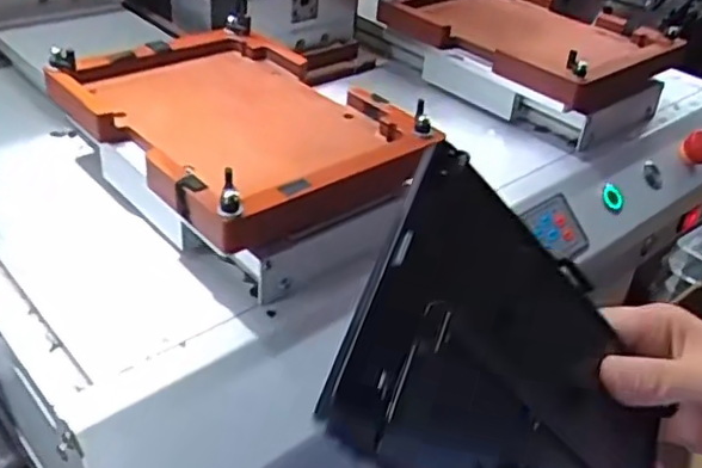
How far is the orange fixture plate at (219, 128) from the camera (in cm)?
47.1
